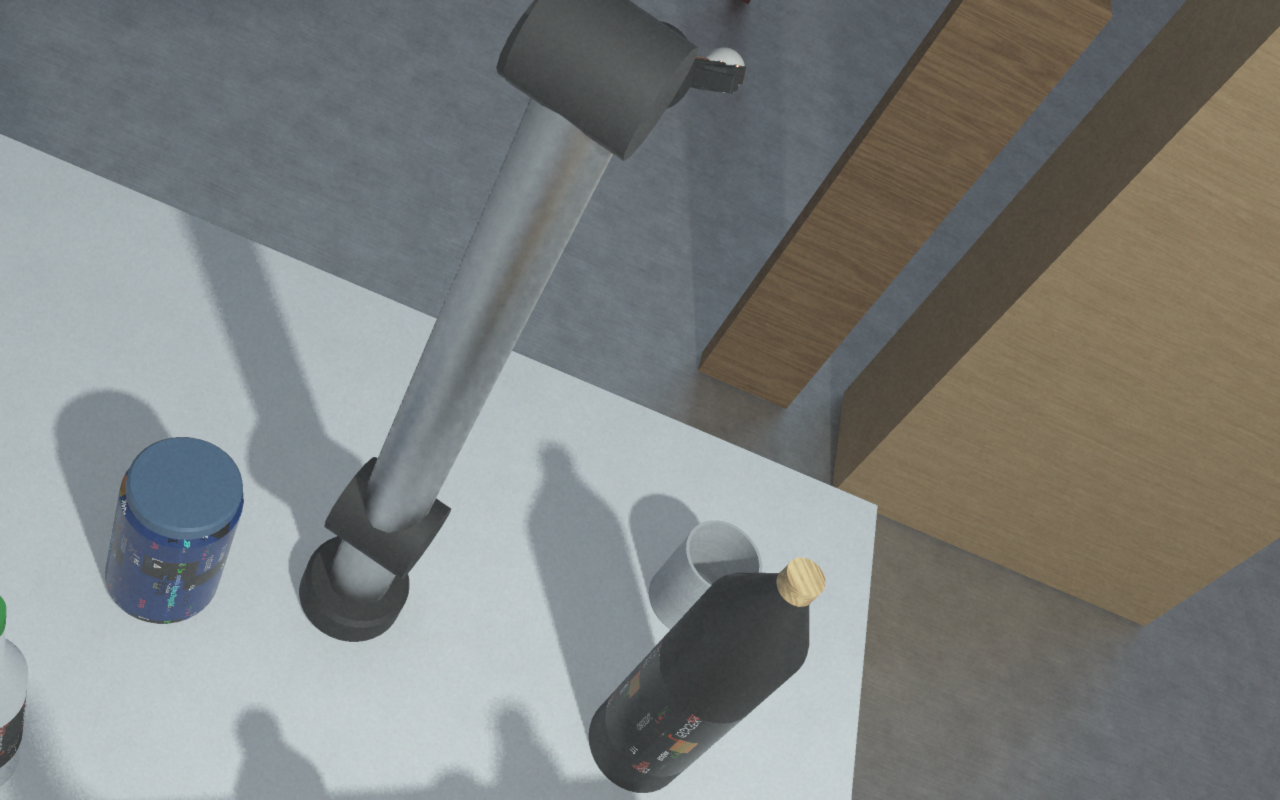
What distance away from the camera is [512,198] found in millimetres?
711

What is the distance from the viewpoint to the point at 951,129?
2005 millimetres

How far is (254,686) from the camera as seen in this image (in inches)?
41.29

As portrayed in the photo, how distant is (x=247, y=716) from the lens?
3.390ft

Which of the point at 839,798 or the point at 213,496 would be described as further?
the point at 839,798

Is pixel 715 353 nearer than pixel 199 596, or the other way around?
pixel 199 596

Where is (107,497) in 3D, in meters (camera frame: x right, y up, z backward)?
(-0.435, -0.080, -1.091)

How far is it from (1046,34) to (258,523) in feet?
4.280

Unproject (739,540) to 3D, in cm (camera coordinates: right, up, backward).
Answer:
(9.1, -12.8, -122.1)

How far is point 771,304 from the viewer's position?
234.2cm

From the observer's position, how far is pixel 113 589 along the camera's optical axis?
3.373 feet

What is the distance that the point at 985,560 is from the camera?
2.518m

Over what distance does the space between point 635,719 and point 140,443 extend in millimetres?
477

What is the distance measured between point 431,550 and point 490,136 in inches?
63.80

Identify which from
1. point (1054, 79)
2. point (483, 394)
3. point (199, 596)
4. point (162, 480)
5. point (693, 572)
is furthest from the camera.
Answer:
point (1054, 79)

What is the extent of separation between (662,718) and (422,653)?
0.729ft

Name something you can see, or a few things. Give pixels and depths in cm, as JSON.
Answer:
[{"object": "jar", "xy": [173, 529], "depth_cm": 93.7}]

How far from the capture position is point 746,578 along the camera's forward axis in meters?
0.963
